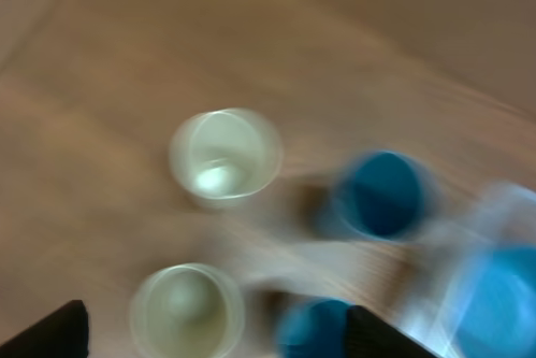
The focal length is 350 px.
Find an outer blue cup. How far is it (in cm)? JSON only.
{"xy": [379, 203], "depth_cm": 41.6}
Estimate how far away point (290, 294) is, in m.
0.479
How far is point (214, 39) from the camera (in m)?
0.556
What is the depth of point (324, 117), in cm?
53.1
